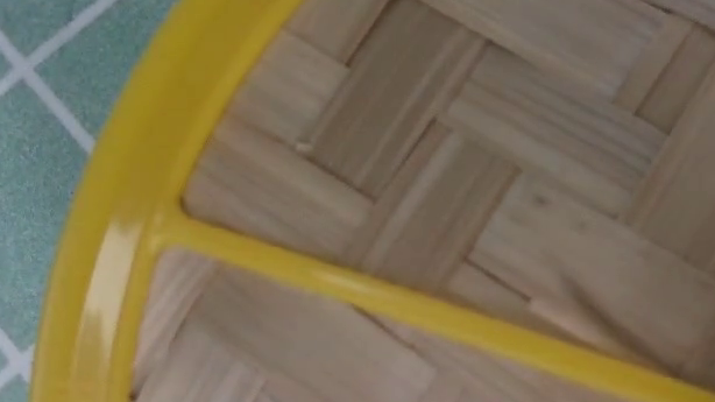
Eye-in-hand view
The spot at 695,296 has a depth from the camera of 0.133 meters.
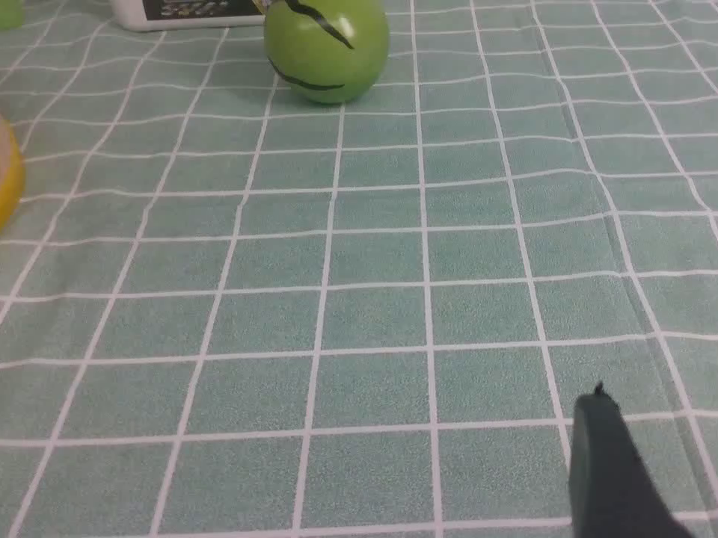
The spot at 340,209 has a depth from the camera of 0.370 meters.
